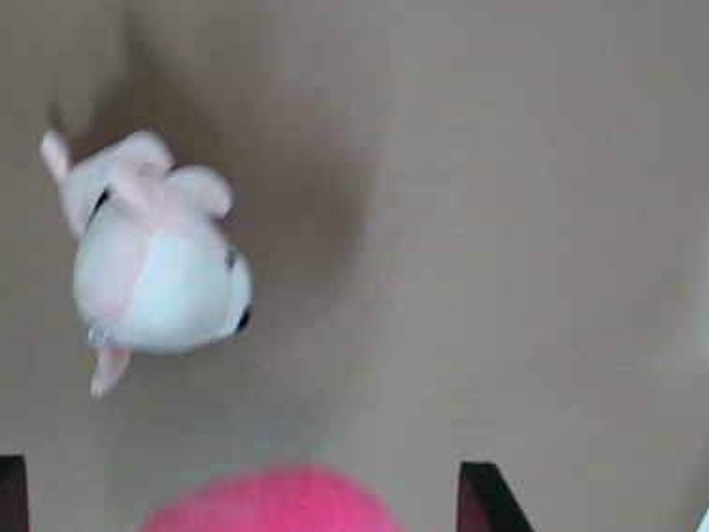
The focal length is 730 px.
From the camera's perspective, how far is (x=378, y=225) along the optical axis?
57.8cm

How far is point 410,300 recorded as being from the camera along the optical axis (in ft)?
2.014

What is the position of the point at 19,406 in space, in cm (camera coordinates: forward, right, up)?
(65.8, -31.1, -13.1)

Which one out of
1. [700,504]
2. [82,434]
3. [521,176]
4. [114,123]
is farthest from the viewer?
[700,504]

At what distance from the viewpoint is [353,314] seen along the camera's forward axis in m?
0.619

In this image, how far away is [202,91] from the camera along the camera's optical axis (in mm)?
517

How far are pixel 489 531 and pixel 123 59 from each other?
45.8 cm

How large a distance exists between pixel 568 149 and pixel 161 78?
11.91 inches

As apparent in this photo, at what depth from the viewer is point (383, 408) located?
672mm

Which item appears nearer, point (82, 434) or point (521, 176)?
point (521, 176)

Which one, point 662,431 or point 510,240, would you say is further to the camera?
point 662,431

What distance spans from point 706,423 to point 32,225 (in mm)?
610

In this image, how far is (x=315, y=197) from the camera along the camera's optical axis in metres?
0.564

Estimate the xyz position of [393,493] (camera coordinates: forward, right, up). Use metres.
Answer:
(0.725, 0.036, -0.220)

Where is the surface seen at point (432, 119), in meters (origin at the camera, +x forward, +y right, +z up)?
(0.535, 0.056, 0.107)

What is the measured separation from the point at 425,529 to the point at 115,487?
311 mm

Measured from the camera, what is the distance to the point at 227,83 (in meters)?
0.515

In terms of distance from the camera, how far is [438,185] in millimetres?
562

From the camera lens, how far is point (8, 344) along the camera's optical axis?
2.040 feet

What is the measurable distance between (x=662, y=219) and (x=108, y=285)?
1.363ft

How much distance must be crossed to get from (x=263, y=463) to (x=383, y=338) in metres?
0.183

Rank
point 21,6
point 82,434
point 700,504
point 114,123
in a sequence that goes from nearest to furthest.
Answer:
point 21,6
point 114,123
point 82,434
point 700,504

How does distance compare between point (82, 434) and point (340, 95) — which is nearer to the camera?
point (340, 95)
